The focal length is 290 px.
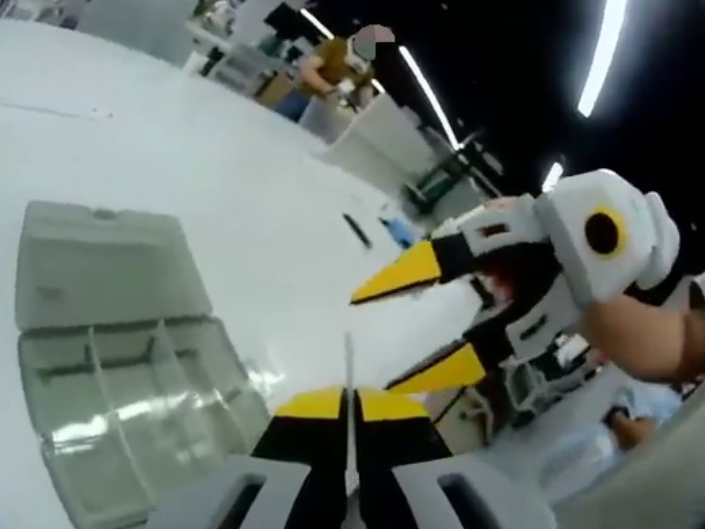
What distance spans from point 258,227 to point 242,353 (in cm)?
22.9

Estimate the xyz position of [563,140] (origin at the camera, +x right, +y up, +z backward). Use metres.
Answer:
(2.891, 1.687, -2.878)

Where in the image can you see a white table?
[212, 166]

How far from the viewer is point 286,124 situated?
3.818ft

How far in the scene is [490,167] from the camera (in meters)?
4.381

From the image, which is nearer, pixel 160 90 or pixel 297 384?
pixel 297 384

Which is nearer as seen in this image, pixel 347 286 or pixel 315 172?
pixel 347 286

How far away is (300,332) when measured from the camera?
33.9cm

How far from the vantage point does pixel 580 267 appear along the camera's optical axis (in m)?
0.127

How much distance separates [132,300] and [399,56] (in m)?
4.737

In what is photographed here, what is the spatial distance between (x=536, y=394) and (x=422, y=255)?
8.257ft

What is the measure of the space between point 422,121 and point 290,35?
2585 millimetres

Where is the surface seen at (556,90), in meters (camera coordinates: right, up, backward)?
(2.431, 2.054, -2.286)

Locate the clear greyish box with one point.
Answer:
[124, 356]

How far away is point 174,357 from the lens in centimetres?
15.2

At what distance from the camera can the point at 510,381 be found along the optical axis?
7.040ft

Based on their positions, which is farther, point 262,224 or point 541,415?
point 541,415

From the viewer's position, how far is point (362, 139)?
115.7cm

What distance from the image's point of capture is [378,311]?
0.531 metres
